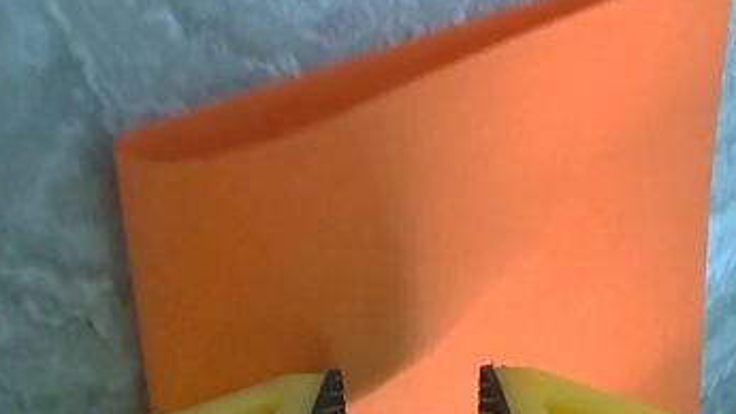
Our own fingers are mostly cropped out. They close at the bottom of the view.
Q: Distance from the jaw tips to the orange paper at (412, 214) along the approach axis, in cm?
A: around 1.2 cm
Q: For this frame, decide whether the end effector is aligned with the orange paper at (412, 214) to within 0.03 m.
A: yes
